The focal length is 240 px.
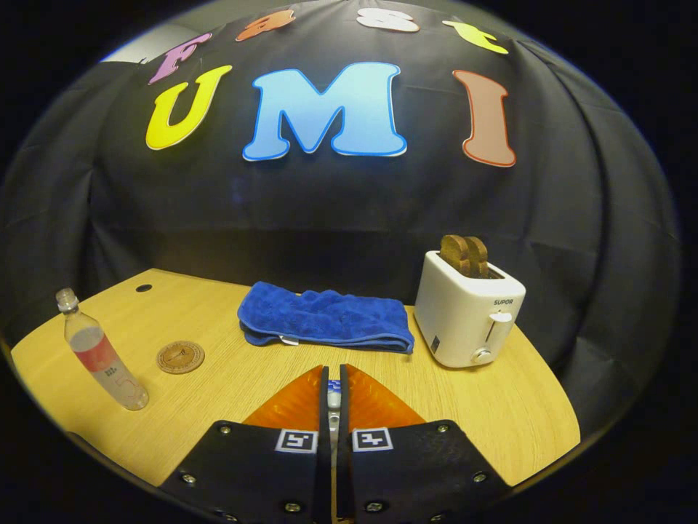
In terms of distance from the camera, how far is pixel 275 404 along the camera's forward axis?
8.7 centimetres

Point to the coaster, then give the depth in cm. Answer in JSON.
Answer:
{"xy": [180, 357], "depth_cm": 28.2}

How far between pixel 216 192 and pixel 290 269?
296 millimetres

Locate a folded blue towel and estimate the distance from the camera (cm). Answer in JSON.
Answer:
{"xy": [327, 316], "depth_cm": 41.1}

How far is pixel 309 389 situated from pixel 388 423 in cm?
4.8

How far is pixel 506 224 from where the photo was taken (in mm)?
463

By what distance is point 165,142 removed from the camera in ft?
1.40

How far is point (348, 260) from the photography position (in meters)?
0.52

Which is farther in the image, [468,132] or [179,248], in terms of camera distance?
[179,248]

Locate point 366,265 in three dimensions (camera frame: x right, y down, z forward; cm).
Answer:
(4.0, 0.8, 52.4)

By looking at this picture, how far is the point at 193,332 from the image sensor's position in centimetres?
36.1

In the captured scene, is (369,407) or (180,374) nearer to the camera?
(369,407)

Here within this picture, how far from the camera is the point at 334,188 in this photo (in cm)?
46.9

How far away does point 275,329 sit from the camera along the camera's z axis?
14.51 inches

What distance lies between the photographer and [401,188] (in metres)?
0.46

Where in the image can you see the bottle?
(101, 353)

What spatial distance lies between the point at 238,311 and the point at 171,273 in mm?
431

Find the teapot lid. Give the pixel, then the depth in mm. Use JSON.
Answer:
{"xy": [334, 399], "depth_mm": 97}

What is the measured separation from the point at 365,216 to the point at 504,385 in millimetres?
452

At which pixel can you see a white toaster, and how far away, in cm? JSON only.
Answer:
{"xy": [467, 321], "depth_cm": 28.6}

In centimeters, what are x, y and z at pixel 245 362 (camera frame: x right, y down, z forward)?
(-16.3, 18.1, 31.3)
